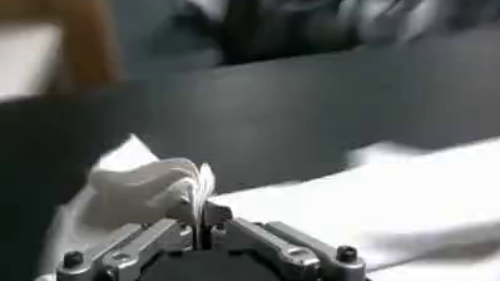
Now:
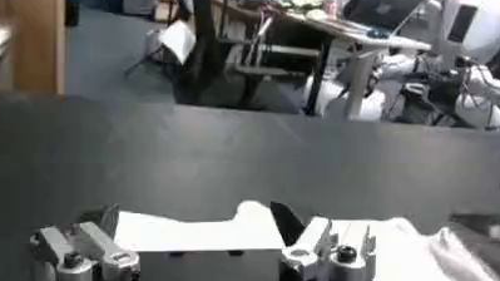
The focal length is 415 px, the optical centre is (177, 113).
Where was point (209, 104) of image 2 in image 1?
[257, 52]
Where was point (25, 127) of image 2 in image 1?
[122, 121]
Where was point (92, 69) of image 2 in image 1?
[125, 42]
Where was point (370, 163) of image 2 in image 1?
[468, 84]
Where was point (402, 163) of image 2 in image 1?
out of view
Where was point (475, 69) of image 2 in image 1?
out of view
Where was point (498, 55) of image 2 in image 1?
out of view
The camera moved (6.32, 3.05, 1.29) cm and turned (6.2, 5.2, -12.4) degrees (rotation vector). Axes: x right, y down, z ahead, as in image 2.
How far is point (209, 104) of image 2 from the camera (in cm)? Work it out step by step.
Match in image 1: (257, 52)
Lens distortion: small
With the camera's turn undone = (257, 52) rotated by (-6.2, -5.2, 12.4) degrees = (224, 112)
Disparity in x = 224 - 209 = 15 px
Pixels from centre = 224 - 177 = 47 px
Depth = (focal length × move right - pixels from centre × move ahead) / disparity = (415 × 6.32 - 47 × 1.29) / 15 = (2622.8 - 60.63) / 15 = 2562.17 / 15 = 170.8 cm
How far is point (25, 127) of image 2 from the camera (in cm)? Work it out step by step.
Match in image 1: (122, 121)
Lens distortion: small
With the camera's turn undone = (122, 121) rotated by (-6.2, -5.2, 12.4) degrees = (78, 150)
Disparity in x = 78 - 25 = 53 px
Pixels from centre = 78 - 177 = -99 px
Depth = (focal length × move right - pixels from centre × move ahead) / disparity = (415 × 6.32 - (-99) × 1.29) / 53 = (2622.8 - (-127.71)) / 53 = 2750.51 / 53 = 51.9 cm
